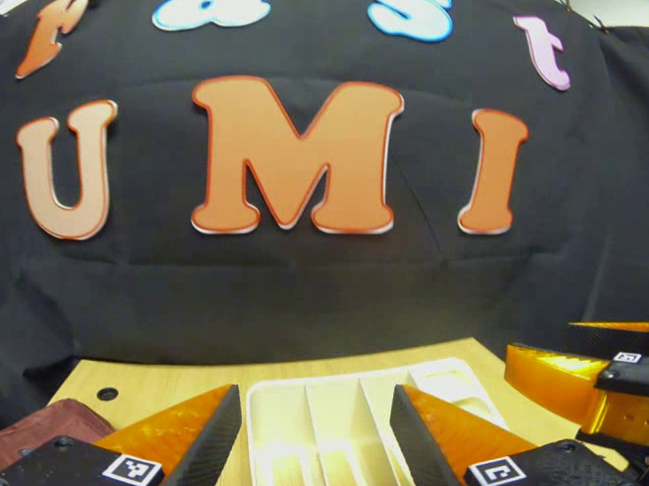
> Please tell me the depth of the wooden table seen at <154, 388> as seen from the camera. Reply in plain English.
The wooden table seen at <154, 388> appears at a camera distance of 59.5 centimeters.
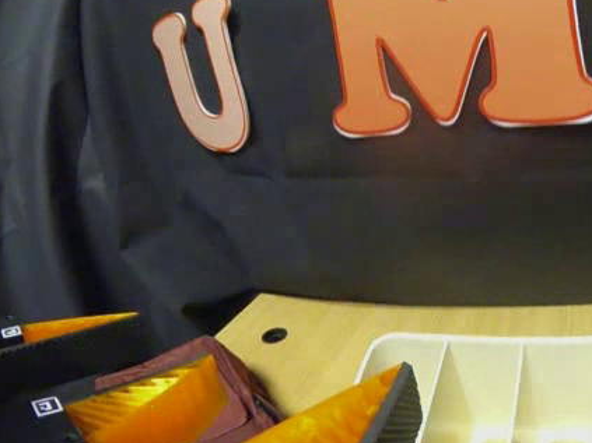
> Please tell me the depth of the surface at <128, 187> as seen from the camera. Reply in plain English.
The surface at <128, 187> appears at a camera distance of 97.5 centimeters.
